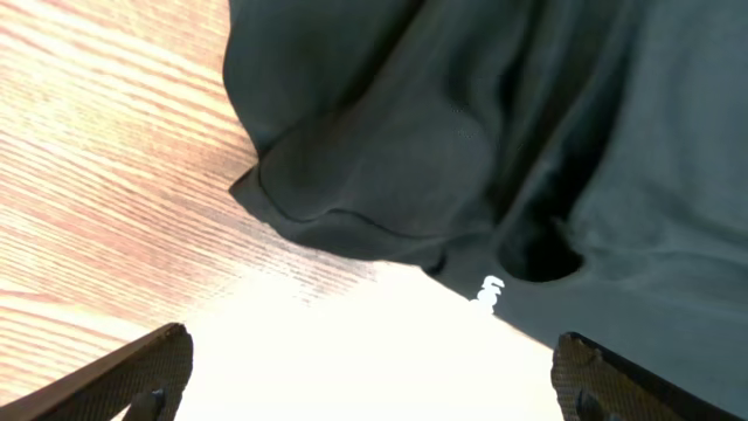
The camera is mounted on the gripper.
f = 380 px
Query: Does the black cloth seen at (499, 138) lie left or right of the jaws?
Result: Right
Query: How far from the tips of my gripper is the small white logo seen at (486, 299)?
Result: About 141 mm
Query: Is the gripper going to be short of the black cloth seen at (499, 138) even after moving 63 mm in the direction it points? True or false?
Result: True
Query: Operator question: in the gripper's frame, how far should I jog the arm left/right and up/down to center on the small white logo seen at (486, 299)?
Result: Right 65 mm / down 70 mm
